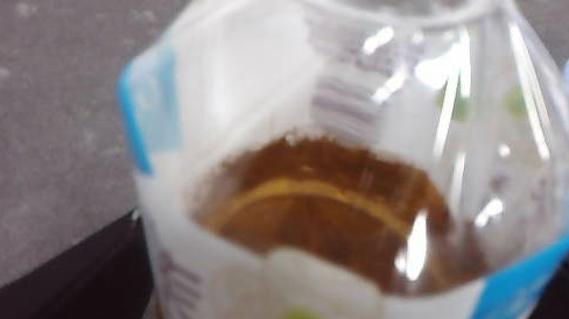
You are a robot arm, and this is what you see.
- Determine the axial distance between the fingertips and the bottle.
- approx. 2.1 inches
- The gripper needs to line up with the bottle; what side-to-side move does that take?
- right by 0.9 inches
